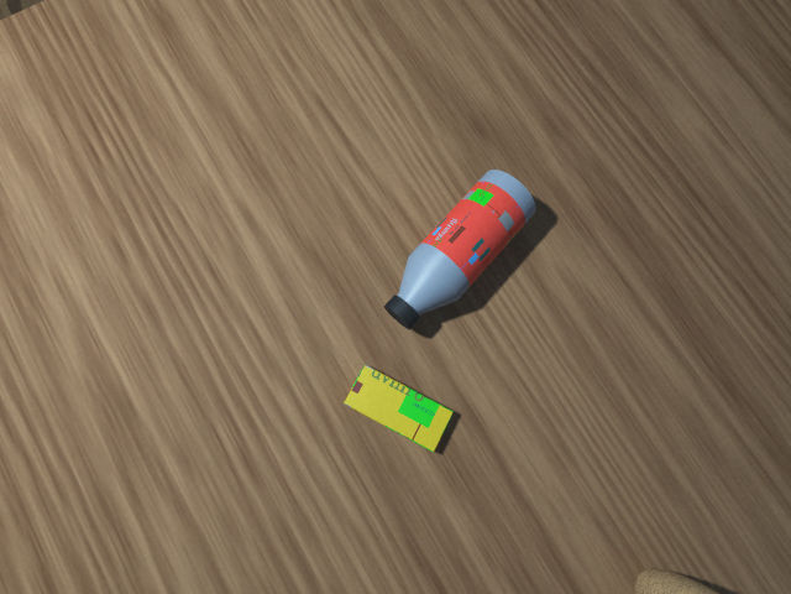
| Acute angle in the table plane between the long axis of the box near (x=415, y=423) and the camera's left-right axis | 28 degrees |
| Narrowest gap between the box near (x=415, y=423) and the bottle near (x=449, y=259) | 4 centimeters |
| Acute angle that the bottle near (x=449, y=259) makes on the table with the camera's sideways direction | 48 degrees |
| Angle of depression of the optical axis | 78 degrees |
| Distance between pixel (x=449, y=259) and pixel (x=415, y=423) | 14 centimeters |
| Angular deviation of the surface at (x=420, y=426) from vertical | 90 degrees |
